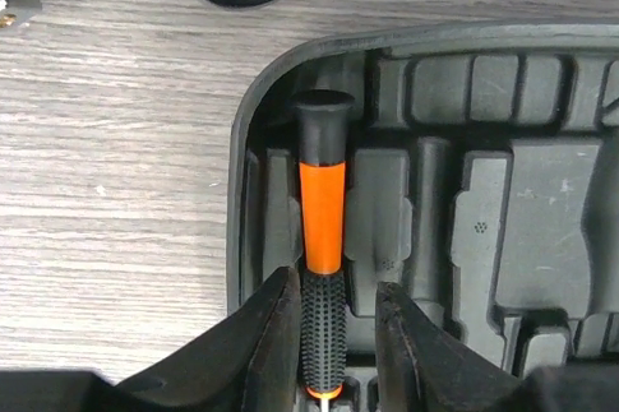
Q: What is the lateral distance, with direction, from the gripper tips to the case near <614, 209>? Measure in inches. Reply in plain English.
A: Probably 3.3 inches to the right.
Q: How much reach is still needed along the approach axis to get level with the case near <614, 209>? Measure in inches. Reply in plain English.
A: Roughly 1.0 inches.
Q: how far to the small screwdriver near <320, 106> from the fingertips
Measure in inches. Reply in plain English.
A: Distance is 2.0 inches.
